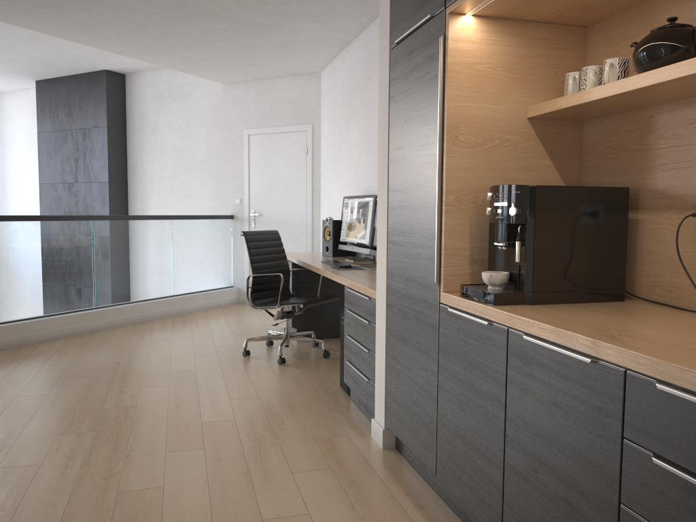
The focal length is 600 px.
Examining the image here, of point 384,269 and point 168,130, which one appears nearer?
point 384,269

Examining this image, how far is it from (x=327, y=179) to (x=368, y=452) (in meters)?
4.06

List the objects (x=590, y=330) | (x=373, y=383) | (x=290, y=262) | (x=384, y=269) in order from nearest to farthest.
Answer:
(x=590, y=330) → (x=384, y=269) → (x=373, y=383) → (x=290, y=262)

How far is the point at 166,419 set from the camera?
3.32 metres

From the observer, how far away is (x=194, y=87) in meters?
7.65

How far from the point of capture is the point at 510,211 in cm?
199

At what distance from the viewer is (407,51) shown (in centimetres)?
258

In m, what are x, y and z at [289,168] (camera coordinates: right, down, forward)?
(-0.68, -1.08, 7.01)

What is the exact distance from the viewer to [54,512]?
90.2 inches

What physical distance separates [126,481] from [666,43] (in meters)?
2.55

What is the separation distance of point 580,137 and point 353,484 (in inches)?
66.9

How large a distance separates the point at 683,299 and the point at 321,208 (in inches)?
202

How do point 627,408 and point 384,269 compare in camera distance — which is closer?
point 627,408

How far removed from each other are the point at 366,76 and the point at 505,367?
3806mm

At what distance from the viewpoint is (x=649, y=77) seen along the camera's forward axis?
1709 millimetres

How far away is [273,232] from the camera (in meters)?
5.04

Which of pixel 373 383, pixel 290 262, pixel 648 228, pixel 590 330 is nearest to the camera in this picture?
pixel 590 330

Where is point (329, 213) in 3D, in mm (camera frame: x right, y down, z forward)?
(-200, -513, 6450)

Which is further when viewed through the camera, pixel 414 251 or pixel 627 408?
pixel 414 251

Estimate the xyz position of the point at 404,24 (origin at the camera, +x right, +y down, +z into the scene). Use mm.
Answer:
(243, -1028, 2617)

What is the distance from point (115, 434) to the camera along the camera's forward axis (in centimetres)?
310

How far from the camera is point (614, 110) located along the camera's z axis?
2124 millimetres

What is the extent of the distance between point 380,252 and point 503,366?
1.20 meters
